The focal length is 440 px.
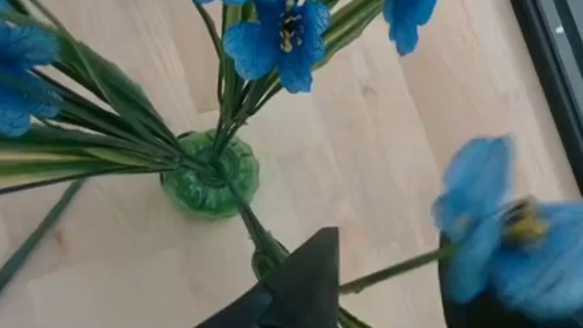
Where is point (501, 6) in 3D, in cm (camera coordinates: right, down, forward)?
(22.4, -16.9, 44.3)

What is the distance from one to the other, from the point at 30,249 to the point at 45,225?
0.058ft

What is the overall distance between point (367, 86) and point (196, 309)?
0.231 meters

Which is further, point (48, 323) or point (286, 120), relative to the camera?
point (286, 120)

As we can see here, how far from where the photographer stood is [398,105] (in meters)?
0.397

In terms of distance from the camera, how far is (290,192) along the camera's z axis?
0.361 metres

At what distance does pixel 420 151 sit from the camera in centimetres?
39.4

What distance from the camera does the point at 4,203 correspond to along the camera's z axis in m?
0.315

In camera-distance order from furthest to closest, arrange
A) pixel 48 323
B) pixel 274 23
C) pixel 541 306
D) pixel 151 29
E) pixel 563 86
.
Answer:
pixel 563 86 > pixel 151 29 > pixel 48 323 > pixel 274 23 > pixel 541 306

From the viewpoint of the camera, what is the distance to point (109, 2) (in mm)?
354

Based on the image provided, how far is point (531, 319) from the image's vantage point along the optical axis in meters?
0.060

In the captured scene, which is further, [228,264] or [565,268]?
[228,264]

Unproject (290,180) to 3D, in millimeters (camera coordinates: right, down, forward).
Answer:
(1, 13, 362)

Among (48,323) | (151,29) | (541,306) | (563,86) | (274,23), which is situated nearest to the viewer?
(541,306)

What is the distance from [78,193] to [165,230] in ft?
0.207

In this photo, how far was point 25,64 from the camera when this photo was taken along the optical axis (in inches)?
4.57

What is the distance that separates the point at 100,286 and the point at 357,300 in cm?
19.1

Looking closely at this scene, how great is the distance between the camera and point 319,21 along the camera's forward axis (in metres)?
0.115

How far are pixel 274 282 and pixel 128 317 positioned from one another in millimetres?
283

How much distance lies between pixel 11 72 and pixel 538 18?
473 millimetres

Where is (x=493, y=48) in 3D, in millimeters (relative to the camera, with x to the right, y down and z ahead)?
(209, -120, 432)

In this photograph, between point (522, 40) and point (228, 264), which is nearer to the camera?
point (228, 264)

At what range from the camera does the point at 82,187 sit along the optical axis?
328mm
